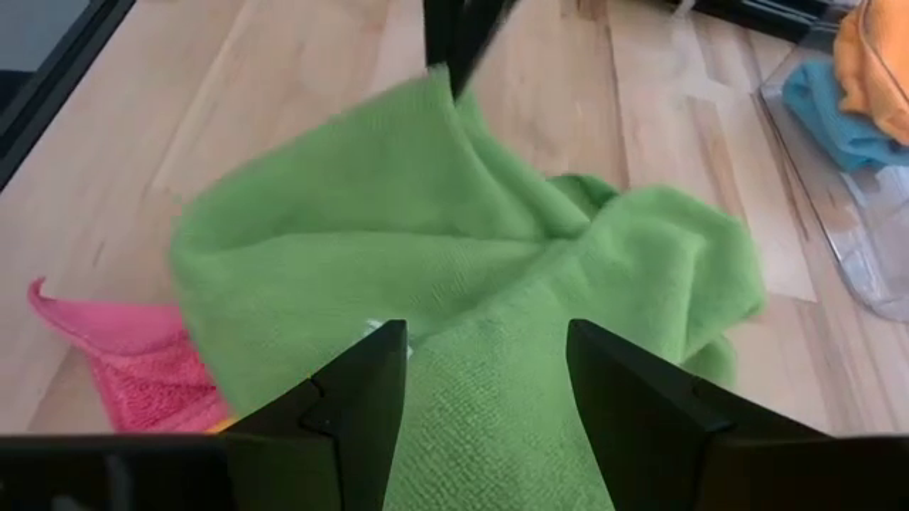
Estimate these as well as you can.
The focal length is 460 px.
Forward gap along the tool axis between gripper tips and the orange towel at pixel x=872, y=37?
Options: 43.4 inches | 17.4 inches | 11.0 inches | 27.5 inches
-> 11.0 inches
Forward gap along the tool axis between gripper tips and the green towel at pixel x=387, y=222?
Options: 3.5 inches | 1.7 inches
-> 3.5 inches
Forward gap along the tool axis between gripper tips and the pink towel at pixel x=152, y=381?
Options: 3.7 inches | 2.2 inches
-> 2.2 inches
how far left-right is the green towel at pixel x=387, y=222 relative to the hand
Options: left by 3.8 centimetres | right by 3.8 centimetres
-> left by 3.8 centimetres
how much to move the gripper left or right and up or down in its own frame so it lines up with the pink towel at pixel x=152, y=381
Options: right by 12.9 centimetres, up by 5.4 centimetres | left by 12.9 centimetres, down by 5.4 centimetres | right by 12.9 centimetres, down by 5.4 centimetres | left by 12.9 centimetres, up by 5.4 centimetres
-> left by 12.9 centimetres, down by 5.4 centimetres
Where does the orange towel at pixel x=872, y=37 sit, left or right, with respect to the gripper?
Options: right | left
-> right
